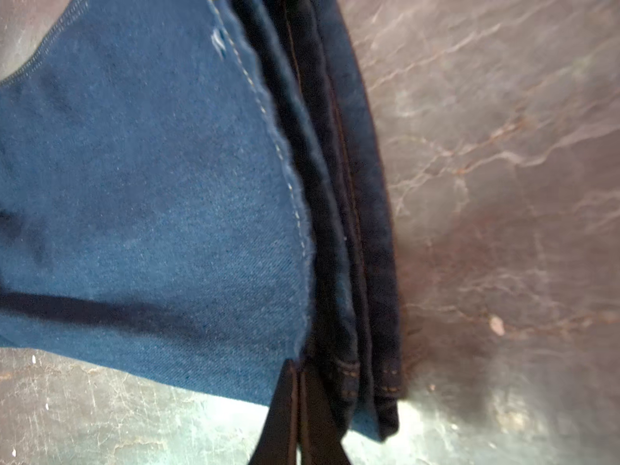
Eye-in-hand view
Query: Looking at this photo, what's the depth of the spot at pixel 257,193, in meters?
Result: Somewhere near 0.111 meters.
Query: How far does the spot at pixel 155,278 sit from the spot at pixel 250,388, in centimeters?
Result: Roughly 7.5 centimeters in a straight line.
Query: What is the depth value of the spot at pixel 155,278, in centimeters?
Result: Estimated at 13.9 centimeters.
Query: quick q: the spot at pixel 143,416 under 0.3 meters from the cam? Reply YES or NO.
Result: YES
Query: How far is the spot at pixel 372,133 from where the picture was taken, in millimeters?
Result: Around 109 millimeters.
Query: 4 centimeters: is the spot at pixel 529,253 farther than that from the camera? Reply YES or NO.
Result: YES
